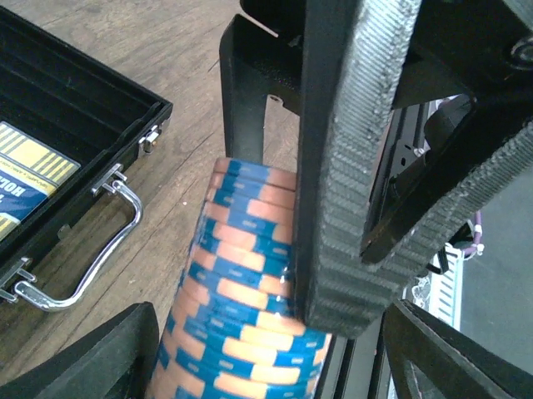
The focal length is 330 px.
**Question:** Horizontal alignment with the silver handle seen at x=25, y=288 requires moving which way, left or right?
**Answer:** left

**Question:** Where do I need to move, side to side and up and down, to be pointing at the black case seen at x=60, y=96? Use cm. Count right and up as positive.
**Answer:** [-19.7, +3.5]

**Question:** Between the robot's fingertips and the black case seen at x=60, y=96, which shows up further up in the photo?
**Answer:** the black case seen at x=60, y=96

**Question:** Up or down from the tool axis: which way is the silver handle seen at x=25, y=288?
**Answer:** down

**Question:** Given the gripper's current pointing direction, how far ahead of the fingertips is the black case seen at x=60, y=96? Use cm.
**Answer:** 24.4

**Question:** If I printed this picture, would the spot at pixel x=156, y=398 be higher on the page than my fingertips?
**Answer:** no

